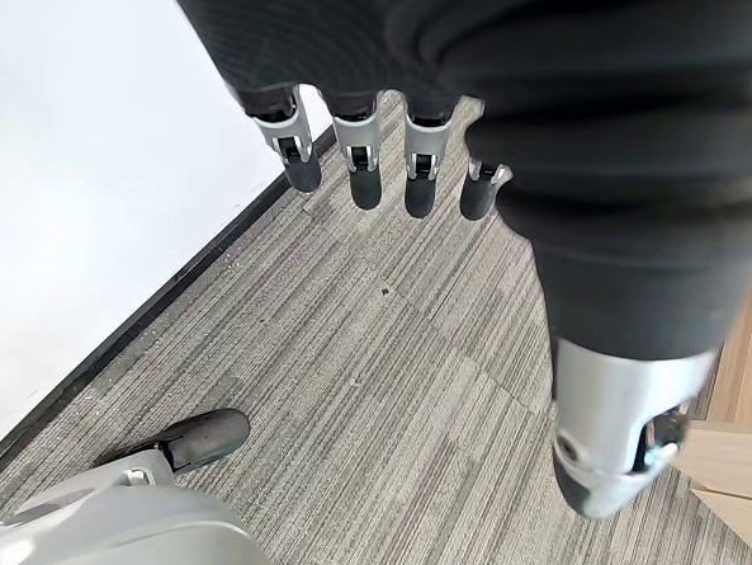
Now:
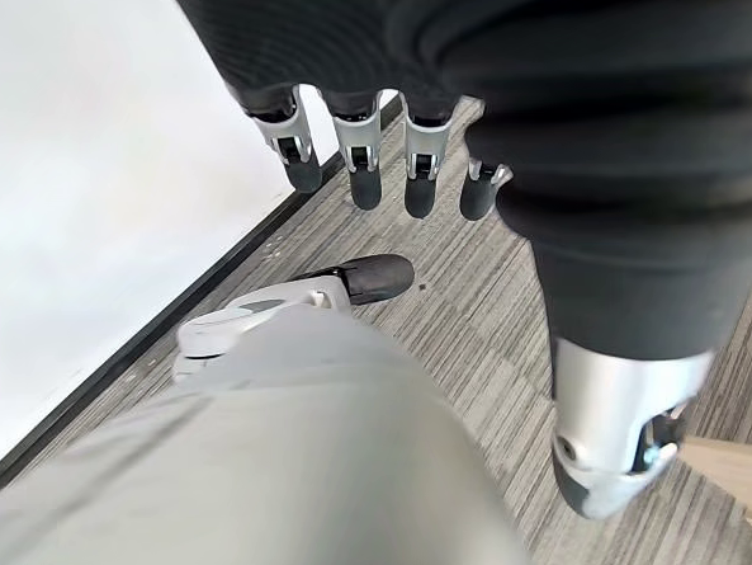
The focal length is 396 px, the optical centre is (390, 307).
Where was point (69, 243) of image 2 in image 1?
[19, 259]
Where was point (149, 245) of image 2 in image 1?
[104, 259]
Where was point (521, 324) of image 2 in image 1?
[480, 322]
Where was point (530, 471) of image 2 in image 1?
[496, 460]
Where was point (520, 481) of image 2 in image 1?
[488, 471]
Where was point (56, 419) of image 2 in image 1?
[8, 448]
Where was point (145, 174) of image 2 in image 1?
[100, 186]
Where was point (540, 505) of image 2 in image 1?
[508, 492]
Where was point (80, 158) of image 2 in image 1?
[31, 171]
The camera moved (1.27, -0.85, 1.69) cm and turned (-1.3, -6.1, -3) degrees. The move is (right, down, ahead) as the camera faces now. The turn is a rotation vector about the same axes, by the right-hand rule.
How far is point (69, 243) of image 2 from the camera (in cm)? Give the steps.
Match in image 1: (19, 259)
Lens distortion: small
With the camera's turn undone = (19, 259) rotated by (1.3, 6.1, 3) degrees = (93, 238)
Disparity in x = 93 - 69 = 24 px
Pixels from centre = 93 - 390 = -297 px
Depth = (focal length · move right - pixels from centre · move ahead) / disparity = (396 · 1.27 - (-297) · 1.69) / 24 = (502.92 - (-501.93)) / 24 = 1004.85 / 24 = 41.9 cm
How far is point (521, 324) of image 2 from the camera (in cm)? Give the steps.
Match in image 1: (480, 322)
Lens distortion: small
With the camera's turn undone = (480, 322) rotated by (1.3, 6.1, 3) degrees = (525, 319)
Disparity in y = 319 - 324 = -5 px, too small to triangulate
Estimated depth ≈ 76.2 cm
